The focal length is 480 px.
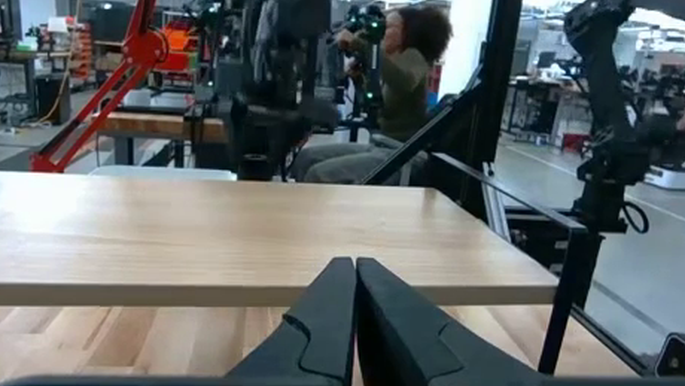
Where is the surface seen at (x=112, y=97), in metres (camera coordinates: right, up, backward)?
(-0.309, 0.128, -0.630)

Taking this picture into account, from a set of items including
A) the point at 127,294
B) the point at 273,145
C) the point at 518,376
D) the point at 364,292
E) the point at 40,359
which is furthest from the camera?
the point at 273,145

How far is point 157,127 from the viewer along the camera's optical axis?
68.35 inches

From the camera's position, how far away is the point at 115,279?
240 millimetres

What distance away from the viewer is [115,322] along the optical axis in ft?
1.412

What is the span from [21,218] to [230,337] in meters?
0.202

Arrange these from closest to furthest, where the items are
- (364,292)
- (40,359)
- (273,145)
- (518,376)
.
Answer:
(518,376) < (364,292) < (40,359) < (273,145)

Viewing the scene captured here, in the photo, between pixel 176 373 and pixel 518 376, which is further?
pixel 176 373

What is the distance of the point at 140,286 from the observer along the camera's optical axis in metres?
0.239

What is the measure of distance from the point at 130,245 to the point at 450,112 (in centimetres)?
60.9

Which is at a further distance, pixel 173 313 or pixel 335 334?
pixel 173 313

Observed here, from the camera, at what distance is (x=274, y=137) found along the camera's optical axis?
69.2cm

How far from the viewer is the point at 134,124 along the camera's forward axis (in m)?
1.726

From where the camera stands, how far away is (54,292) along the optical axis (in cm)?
23.3

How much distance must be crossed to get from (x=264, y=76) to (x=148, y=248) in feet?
1.278

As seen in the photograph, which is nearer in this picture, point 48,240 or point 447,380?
point 447,380

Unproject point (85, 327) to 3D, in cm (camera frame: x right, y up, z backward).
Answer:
(-23.1, -12.1, -41.8)

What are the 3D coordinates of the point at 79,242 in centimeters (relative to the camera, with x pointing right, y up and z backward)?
(-15.5, -2.9, -27.5)

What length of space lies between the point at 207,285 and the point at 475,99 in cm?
63.2

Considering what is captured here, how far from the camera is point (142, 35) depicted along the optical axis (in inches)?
24.51

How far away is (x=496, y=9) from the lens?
733mm

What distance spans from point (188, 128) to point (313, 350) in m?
1.784

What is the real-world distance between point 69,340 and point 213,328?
0.122 meters
